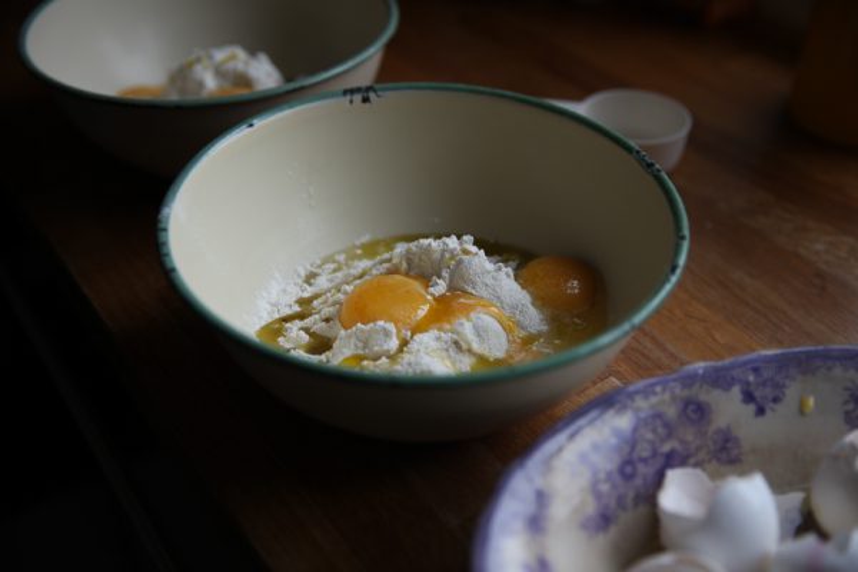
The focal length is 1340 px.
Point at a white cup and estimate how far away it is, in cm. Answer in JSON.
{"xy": [639, 120], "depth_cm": 83.9}
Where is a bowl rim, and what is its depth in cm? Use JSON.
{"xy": [435, 378], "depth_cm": 53.0}
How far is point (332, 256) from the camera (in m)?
0.708
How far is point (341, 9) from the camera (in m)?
0.882
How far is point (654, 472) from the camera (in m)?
0.541
